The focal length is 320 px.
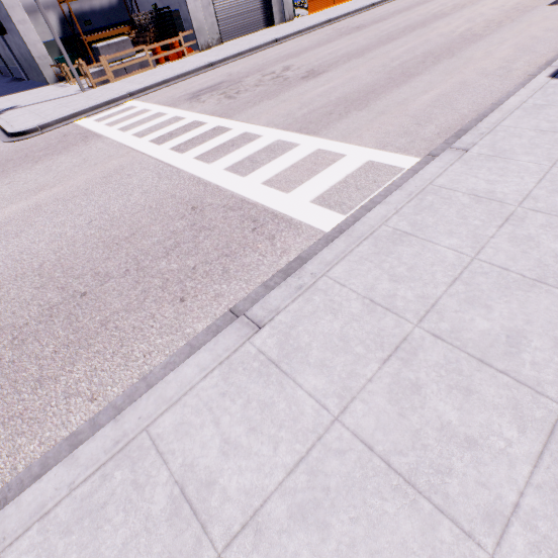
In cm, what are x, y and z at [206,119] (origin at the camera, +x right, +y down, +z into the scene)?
(-247, -543, 1069)

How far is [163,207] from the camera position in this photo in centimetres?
677

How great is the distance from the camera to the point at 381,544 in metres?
2.30

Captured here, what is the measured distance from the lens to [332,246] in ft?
14.9

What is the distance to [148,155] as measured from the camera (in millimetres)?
9219

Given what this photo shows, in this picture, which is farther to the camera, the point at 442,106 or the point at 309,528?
the point at 442,106

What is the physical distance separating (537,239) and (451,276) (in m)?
1.25

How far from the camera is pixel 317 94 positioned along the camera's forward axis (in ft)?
34.6

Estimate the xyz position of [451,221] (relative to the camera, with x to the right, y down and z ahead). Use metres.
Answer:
(2.38, -0.80, 4.51)

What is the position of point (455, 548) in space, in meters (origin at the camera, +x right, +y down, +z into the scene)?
(1.15, 1.75, 2.23)

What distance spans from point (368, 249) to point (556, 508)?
294 centimetres

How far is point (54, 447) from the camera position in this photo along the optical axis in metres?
3.35

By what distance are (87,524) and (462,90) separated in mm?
11264

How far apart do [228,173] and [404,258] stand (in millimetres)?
4818

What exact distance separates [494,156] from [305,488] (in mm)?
5870

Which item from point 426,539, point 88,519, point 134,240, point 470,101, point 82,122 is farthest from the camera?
point 82,122

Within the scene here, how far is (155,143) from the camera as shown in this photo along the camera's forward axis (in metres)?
9.88

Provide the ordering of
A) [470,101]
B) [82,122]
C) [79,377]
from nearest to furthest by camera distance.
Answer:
[79,377]
[470,101]
[82,122]

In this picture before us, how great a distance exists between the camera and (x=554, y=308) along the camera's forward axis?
3.33m

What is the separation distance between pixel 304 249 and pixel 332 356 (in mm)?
2100

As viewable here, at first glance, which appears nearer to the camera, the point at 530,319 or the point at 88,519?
the point at 88,519

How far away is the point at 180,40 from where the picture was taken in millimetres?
21253

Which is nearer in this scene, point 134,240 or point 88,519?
point 88,519
